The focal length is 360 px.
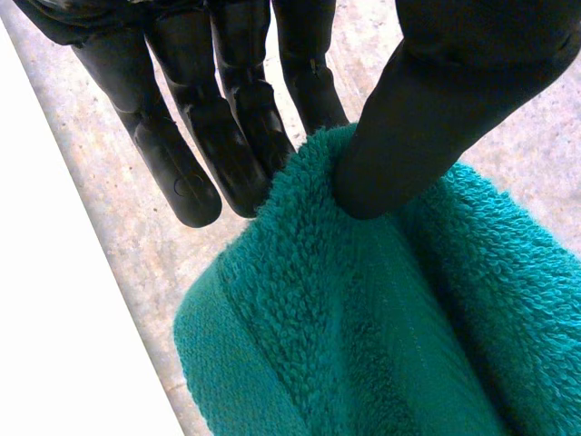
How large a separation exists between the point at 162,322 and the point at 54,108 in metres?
0.463

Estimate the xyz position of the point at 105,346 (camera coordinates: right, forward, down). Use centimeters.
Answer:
(-33.7, 64.3, 22.8)

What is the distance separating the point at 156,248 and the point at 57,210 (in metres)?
0.188

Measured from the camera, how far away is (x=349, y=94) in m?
0.693

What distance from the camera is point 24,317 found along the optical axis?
58.3 cm

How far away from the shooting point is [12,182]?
61.5cm

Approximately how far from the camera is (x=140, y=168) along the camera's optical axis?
0.686 meters

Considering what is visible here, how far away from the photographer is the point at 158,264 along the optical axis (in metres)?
0.689

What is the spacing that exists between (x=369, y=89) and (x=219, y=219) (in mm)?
387

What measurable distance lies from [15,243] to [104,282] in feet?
0.512

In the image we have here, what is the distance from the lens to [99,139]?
68.4 cm

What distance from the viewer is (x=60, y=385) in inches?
23.10

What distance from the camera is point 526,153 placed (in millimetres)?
699

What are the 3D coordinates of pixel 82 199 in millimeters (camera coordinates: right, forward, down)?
(-405, 685, -42)
